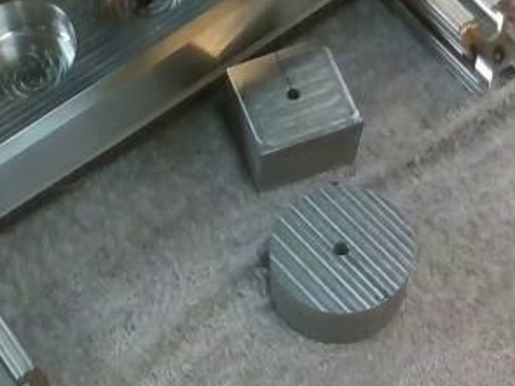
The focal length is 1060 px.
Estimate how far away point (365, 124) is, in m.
0.415
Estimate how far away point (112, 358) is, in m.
0.394
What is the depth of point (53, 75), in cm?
37.5
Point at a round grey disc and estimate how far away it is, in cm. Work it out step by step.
Location: (339, 245)
Endpoints: (343, 186), (343, 341)
Apparent size = 341 - 186 = 155 px
Actual size: about 5.5 cm
Depth = focal length * actual size / apparent size = 1060 * 5.5 / 155 = 37.6 cm
